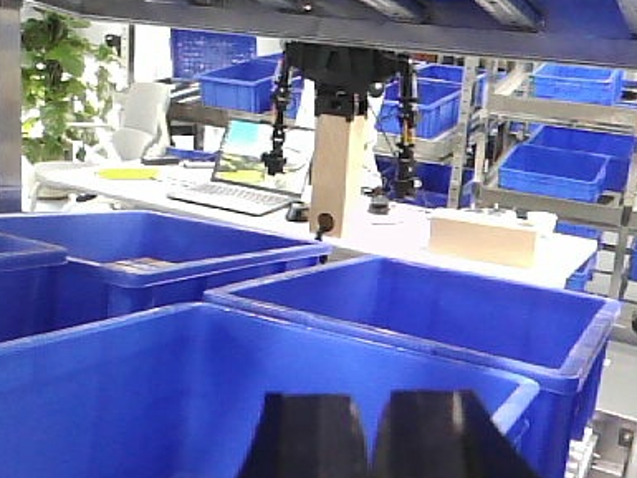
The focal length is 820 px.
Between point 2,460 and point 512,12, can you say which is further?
point 512,12

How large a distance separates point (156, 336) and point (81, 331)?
0.288 ft

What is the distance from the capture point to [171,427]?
2.328 feet

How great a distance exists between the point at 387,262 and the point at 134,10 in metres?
0.53

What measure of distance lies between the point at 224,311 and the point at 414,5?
1.605ft

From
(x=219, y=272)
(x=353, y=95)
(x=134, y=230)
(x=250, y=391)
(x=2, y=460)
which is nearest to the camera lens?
(x=2, y=460)

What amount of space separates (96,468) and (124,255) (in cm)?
67.5

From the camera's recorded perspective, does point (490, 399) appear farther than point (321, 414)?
Yes

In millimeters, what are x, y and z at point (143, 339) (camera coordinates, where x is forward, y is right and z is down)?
(656, -138, 80)

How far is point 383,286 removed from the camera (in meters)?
1.03

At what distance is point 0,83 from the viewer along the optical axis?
119.0 centimetres

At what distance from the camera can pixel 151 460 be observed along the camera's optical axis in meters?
0.69

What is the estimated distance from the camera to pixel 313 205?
1.96 metres

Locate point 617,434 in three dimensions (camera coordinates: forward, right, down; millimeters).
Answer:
(1071, 396, 259)

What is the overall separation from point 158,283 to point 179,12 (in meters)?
0.49

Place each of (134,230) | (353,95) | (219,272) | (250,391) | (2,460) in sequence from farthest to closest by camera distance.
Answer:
(353,95)
(134,230)
(219,272)
(250,391)
(2,460)

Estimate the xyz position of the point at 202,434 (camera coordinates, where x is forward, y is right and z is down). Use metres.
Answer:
(0.727, -0.101, 0.172)

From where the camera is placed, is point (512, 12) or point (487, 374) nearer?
point (487, 374)

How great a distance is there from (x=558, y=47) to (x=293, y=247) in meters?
0.43

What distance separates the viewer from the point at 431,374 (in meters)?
0.65

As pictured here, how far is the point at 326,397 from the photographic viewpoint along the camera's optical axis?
11.7 centimetres

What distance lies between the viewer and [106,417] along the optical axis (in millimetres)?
630

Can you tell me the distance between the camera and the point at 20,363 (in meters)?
0.54
